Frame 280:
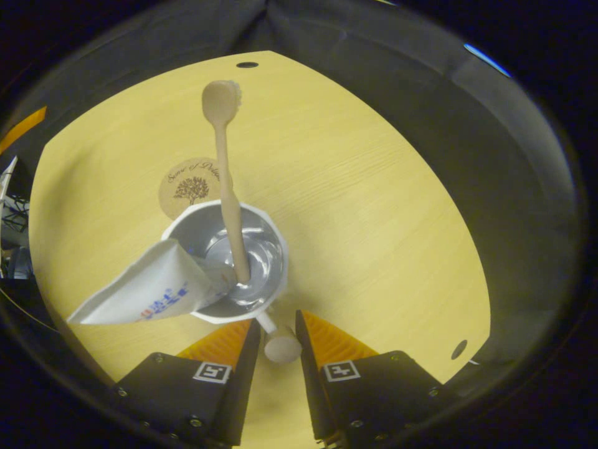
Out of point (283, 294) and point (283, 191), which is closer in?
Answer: point (283, 294)
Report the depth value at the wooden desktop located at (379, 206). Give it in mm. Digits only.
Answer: 278
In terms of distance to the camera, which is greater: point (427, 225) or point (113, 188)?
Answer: point (427, 225)
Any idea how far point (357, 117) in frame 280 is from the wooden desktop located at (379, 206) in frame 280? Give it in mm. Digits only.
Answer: 220
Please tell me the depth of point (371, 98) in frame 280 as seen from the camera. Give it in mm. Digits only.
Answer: 373
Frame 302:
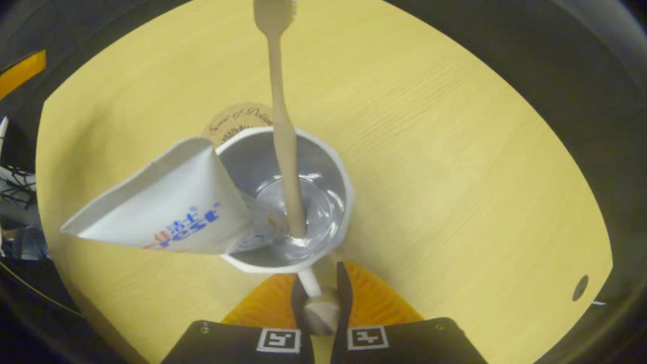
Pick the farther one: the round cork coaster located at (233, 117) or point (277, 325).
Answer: round cork coaster located at (233, 117)
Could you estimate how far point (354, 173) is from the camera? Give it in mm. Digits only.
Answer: 243
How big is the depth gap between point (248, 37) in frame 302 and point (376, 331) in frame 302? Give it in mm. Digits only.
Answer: 235
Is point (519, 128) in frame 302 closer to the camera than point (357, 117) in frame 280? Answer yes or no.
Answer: Yes
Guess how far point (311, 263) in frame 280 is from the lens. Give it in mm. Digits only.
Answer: 229
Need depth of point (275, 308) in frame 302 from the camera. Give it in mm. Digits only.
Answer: 93
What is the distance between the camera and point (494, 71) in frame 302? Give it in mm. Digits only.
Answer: 321
